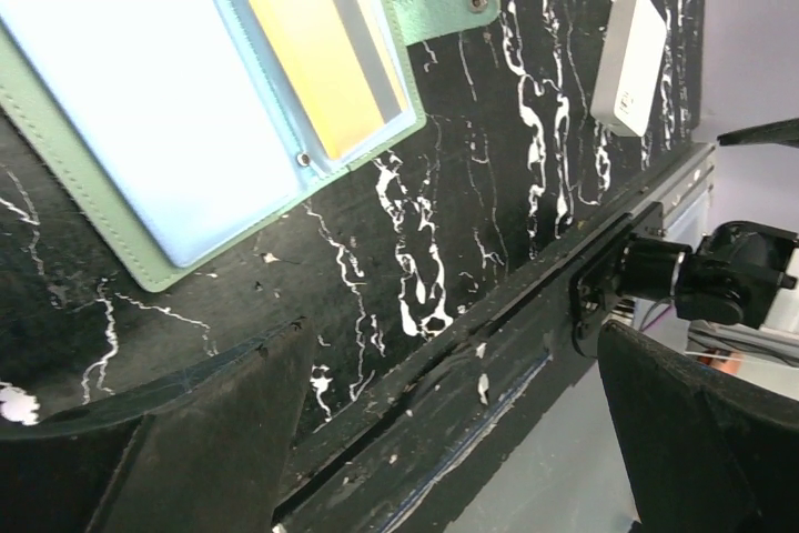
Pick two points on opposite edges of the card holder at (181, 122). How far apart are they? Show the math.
Physical size: about 13.9 cm
Opposite edges: (33, 145), (390, 145)
Size in pixels = 390 - 33 = 357 px
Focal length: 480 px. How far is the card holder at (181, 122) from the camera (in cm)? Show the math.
Distance = focal length * physical size / size in pixels = 480 * 13.9 / 357 = 18.7 cm
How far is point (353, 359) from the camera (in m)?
0.261
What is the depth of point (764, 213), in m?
0.664
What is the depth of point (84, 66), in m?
0.146
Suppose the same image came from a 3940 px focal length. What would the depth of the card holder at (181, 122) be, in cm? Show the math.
Distance = focal length * physical size / size in pixels = 3940 * 13.9 / 357 = 153.4 cm
